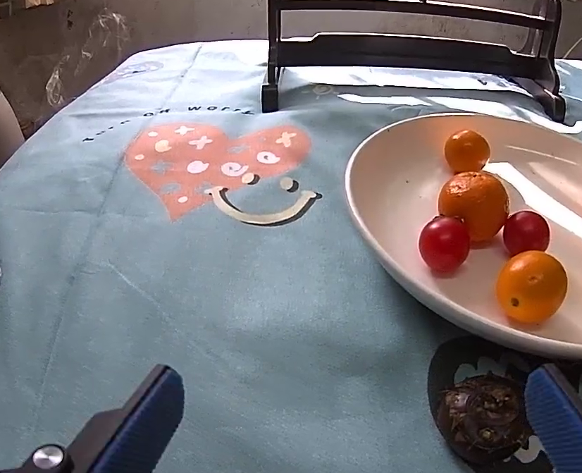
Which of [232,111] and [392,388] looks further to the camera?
[232,111]

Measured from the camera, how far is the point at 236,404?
0.19 metres

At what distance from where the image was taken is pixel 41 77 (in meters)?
1.08

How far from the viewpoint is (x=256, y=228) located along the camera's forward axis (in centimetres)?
28.5

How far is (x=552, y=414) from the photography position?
86 mm

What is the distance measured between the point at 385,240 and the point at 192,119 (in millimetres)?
244

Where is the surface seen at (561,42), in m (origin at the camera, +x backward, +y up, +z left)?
(-0.936, 0.549, -0.727)

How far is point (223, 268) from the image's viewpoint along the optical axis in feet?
0.83

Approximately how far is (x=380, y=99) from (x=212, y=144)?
0.619ft

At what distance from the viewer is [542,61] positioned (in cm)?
45.1

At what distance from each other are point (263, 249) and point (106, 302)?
0.10 metres

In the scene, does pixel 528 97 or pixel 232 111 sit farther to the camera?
pixel 528 97

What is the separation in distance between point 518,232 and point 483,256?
0.03m

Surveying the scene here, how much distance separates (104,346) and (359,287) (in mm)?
146

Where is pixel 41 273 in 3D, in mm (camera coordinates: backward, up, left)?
(-247, -22, 163)

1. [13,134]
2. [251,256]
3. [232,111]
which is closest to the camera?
[251,256]

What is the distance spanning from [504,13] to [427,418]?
0.48 meters

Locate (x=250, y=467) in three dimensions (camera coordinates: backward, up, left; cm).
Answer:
(-16.5, -9.7, 2.0)

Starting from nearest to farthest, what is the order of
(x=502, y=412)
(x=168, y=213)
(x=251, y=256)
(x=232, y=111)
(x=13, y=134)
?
(x=502, y=412)
(x=251, y=256)
(x=168, y=213)
(x=232, y=111)
(x=13, y=134)

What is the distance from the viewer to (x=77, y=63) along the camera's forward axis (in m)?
0.94

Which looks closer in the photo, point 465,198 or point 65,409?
point 65,409

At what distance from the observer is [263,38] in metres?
1.05

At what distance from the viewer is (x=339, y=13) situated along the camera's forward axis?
99.2 cm
